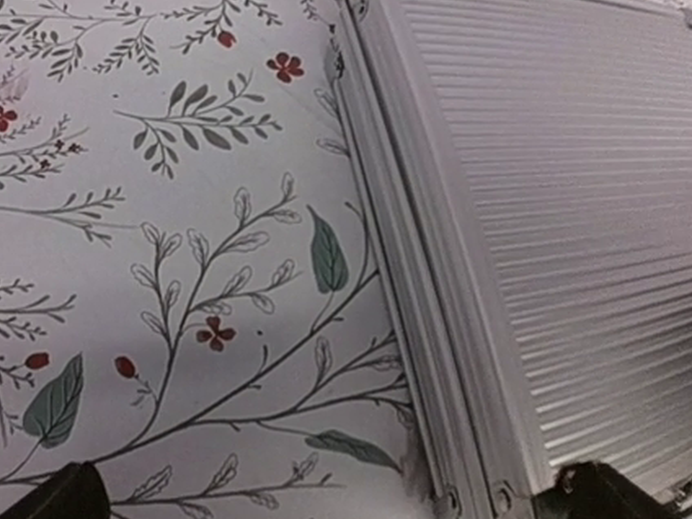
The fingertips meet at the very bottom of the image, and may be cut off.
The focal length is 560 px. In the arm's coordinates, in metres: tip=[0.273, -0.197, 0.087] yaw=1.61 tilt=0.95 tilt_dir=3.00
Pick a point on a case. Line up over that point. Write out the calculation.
Case: at (576, 195)
Where the gripper would land: (274, 495)
Error right in the image ≈ 0.085 m
Error up in the image ≈ 0.088 m
Image right, in the arm's axes = (cos(yaw), sin(yaw)) = (cos(1.61), sin(1.61)) = (-0.039, 0.999)
Image up, in the arm's axes = (-sin(yaw), cos(yaw)) = (-0.999, -0.039)
Move = error right × image right + error up × image up = 0.085 × (-0.039, 0.999) + 0.088 × (-0.999, -0.039) = (-0.091, 0.081) m
Target = tip + move = (0.273, -0.197) + (-0.091, 0.081) = (0.182, -0.116) m
Distance to move = √((-0.091)² + 0.081²) = 0.122 m
Lined up to begin with (within 0.02 m)? 0.122 ≥ 0.02, so no
